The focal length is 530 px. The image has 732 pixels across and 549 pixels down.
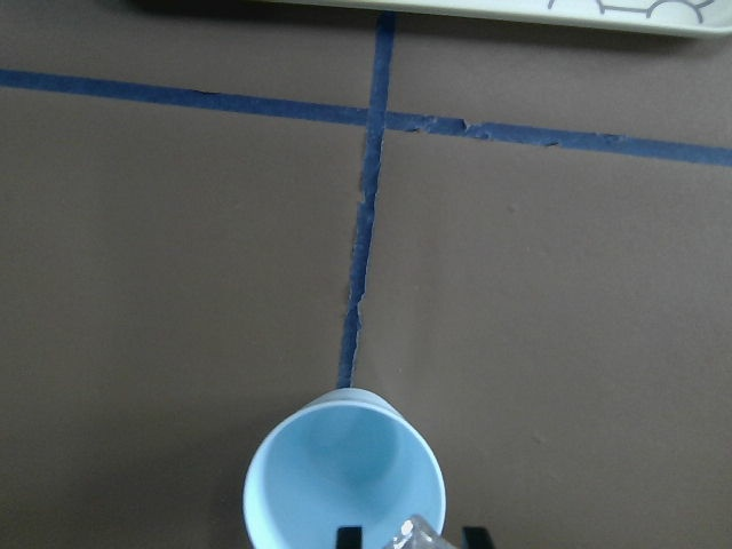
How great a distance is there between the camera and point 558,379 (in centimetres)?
28.6

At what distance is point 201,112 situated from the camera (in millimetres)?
291

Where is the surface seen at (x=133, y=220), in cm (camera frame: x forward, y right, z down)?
(29.0, -12.9, -2.9)

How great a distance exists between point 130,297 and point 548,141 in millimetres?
244

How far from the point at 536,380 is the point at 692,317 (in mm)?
91

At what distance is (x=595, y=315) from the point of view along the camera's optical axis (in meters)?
0.286

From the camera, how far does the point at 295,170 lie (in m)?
0.290

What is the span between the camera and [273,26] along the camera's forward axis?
0.292m

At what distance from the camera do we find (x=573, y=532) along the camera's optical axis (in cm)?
28.3

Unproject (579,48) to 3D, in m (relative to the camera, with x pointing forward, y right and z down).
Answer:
(0.290, 0.116, -0.123)

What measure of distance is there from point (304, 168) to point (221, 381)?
0.409 feet

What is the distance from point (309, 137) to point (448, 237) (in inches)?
3.70

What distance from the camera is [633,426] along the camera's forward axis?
0.285 metres

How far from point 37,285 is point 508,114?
0.275m

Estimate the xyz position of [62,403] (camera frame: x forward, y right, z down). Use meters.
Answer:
(0.288, -0.166, 0.071)

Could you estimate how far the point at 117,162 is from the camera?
29.1 centimetres

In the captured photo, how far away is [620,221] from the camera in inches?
11.32

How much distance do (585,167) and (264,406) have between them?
0.217 m
